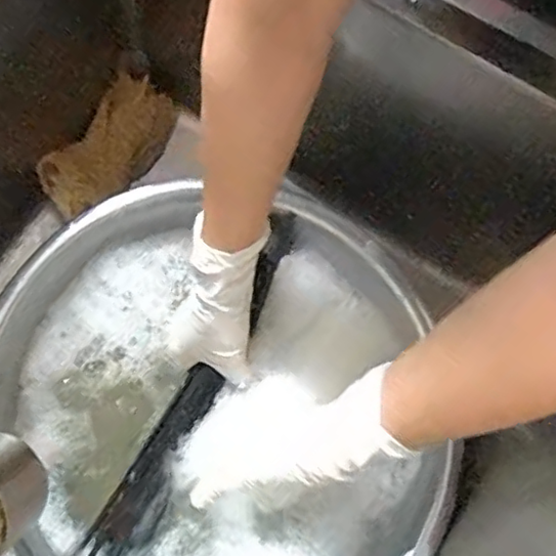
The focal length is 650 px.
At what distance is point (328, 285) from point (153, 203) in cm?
17.2

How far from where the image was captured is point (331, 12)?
1.183ft

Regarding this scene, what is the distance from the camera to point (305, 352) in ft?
1.856

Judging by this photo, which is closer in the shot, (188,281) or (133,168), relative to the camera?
(188,281)

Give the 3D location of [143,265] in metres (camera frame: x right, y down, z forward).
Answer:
(-0.119, -0.011, 0.555)

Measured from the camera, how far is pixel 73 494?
0.514 meters

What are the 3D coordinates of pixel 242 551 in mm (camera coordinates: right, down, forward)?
(-31, 222, 528)

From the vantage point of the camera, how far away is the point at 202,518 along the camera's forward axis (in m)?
0.530

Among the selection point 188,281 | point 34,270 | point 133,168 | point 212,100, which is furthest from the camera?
point 133,168

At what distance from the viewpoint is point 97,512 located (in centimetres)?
51.5

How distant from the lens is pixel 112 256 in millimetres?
550

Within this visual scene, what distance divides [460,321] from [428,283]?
0.459ft

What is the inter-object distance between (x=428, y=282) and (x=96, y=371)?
0.929 ft

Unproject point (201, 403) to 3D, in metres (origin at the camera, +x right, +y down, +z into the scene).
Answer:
(-0.068, 0.108, 0.551)

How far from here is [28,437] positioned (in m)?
0.516

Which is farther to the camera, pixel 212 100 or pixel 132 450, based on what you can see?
pixel 132 450

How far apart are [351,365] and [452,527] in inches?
5.66

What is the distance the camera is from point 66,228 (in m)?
0.522

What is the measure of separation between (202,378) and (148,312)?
0.073 meters

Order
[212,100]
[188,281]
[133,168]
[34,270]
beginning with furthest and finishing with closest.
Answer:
[133,168]
[188,281]
[34,270]
[212,100]

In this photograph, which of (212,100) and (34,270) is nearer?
(212,100)

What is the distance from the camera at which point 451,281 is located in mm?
530

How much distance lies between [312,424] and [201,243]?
15.6 centimetres
